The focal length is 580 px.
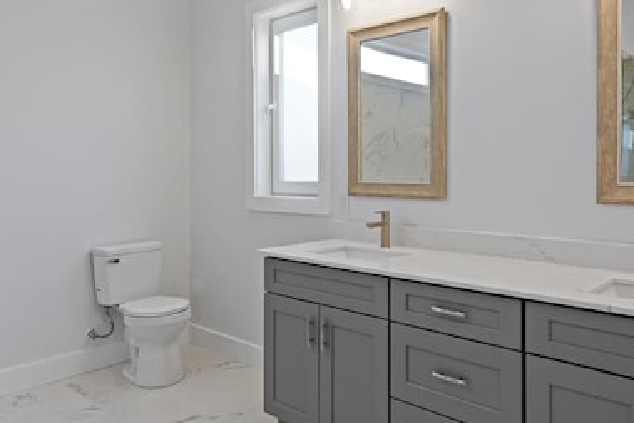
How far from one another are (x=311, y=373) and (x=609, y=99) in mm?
1563

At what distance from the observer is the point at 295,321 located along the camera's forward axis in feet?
8.24

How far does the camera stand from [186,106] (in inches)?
157

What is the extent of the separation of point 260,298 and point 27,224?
1.33m

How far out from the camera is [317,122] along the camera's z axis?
3216 mm

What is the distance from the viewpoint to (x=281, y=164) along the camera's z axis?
138 inches

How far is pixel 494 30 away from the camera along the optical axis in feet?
7.55

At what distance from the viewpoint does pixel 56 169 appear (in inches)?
135

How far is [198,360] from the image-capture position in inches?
147

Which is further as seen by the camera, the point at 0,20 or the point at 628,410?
the point at 0,20

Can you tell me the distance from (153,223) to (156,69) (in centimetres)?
99

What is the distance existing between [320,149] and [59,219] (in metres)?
1.56

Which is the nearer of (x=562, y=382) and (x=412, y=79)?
(x=562, y=382)

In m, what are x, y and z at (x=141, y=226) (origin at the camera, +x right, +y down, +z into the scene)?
(-1.10, 0.09, 3.80)

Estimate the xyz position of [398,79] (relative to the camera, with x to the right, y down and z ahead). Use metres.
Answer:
(0.39, -0.62, 2.70)

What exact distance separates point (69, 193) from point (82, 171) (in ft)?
0.48

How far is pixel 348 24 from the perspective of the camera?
9.58ft

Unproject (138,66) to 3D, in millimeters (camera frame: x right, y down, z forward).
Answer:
(-1109, -913, 3727)

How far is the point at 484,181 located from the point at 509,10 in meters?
0.69

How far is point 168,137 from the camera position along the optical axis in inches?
154

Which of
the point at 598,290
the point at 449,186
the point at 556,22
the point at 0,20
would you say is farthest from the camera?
the point at 0,20

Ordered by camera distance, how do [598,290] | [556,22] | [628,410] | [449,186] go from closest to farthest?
[628,410]
[598,290]
[556,22]
[449,186]
